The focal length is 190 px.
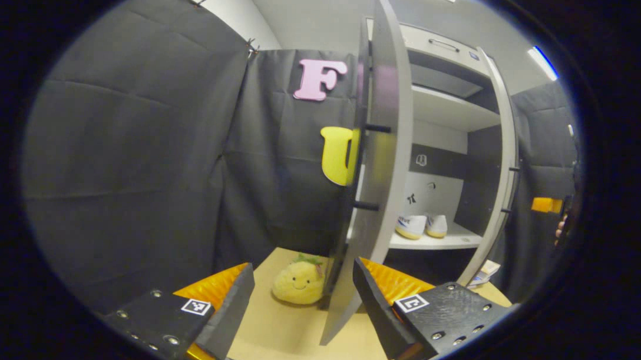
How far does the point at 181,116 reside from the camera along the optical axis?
600 mm

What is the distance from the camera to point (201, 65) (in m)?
0.609

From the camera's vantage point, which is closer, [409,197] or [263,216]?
[409,197]

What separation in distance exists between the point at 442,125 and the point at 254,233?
3.663 feet

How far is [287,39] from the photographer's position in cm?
197.1

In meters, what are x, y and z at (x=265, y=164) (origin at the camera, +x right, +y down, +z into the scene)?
(-0.286, -0.091, 0.945)

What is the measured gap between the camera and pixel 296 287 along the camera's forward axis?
1.847 ft

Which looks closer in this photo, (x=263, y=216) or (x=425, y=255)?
(x=425, y=255)

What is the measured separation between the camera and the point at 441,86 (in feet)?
1.870

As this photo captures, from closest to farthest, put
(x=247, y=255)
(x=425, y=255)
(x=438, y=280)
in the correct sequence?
(x=438, y=280) < (x=425, y=255) < (x=247, y=255)

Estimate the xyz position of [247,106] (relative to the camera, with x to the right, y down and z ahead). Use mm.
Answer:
(-403, -464, 916)

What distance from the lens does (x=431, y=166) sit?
2.213 ft

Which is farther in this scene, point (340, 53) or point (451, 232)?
point (340, 53)

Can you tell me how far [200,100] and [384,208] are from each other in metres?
0.923

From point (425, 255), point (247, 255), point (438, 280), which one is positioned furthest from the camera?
point (247, 255)

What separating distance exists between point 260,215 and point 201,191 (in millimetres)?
355

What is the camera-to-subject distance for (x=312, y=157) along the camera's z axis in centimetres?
94.9

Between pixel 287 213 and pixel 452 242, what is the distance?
0.796m

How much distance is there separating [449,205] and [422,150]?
304 millimetres

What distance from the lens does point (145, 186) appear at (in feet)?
1.578

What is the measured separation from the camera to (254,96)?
0.919 meters

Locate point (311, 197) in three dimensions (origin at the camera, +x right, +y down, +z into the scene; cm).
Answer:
(-4.6, 10.6, 97.0)

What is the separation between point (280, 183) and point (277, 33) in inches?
101.33
